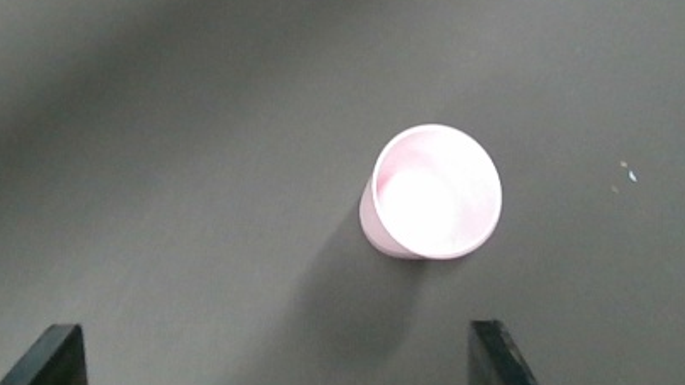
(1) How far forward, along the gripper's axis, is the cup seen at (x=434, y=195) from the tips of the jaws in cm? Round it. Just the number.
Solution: 27
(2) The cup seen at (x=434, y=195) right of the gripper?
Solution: yep
